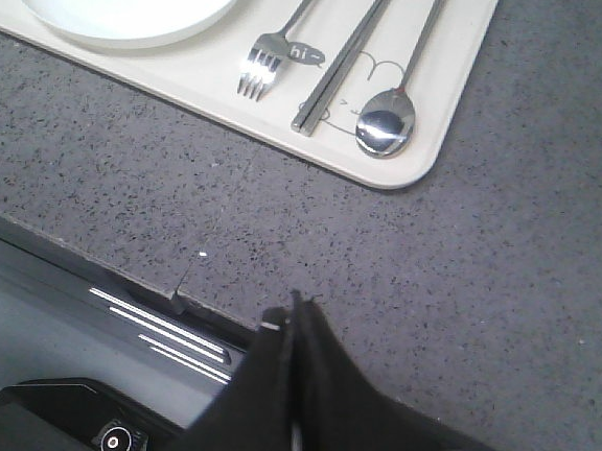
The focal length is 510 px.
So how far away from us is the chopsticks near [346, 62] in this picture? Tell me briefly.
Maybe 36.6cm.
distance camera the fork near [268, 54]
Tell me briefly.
It's 35.0cm away.
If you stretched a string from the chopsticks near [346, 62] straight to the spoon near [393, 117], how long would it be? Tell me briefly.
Roughly 6.3cm in a straight line.
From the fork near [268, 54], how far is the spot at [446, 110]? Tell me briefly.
Straight line: 12.8cm.
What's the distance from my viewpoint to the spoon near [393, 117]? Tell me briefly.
About 33.4cm from the camera.
